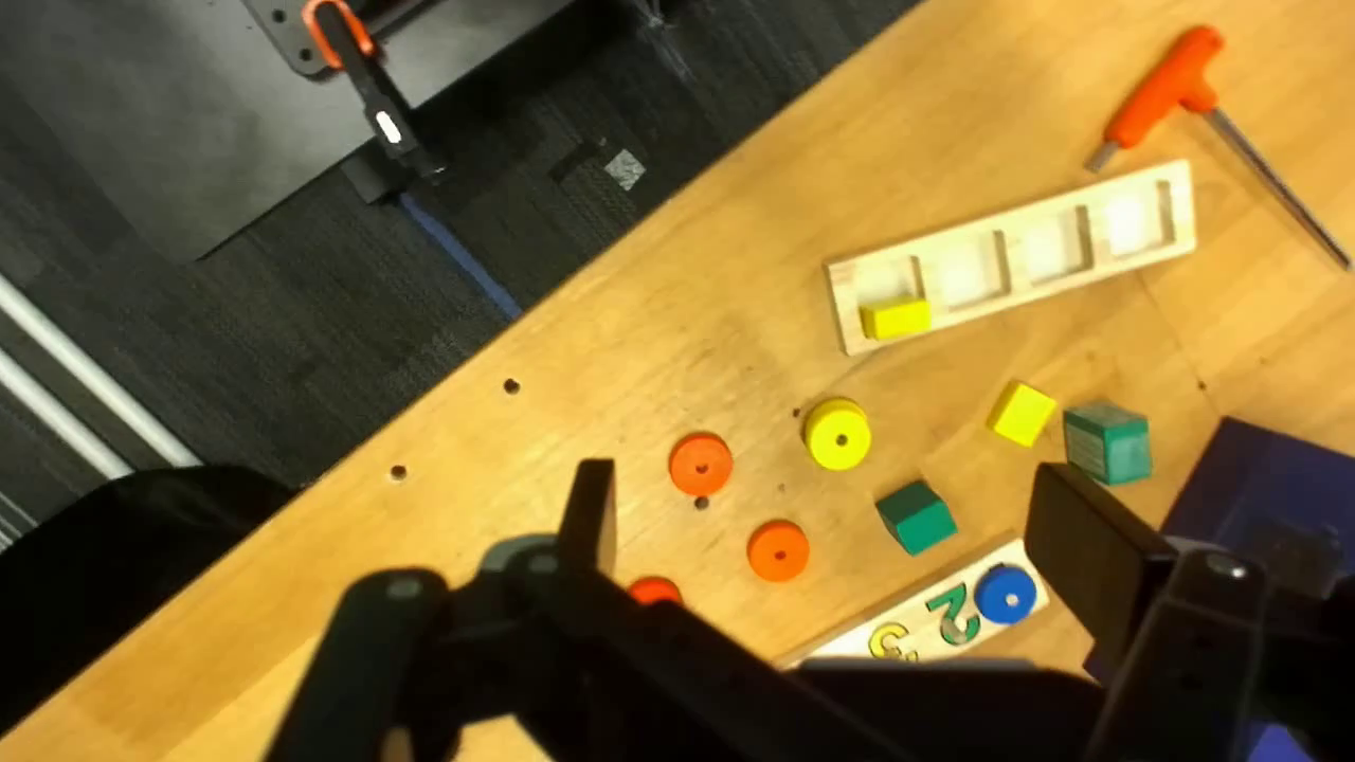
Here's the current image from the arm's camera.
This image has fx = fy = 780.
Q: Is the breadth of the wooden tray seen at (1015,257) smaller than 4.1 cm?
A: nope
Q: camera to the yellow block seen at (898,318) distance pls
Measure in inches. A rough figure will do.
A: 17 in
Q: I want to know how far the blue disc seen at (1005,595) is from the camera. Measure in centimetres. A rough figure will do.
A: 48 cm
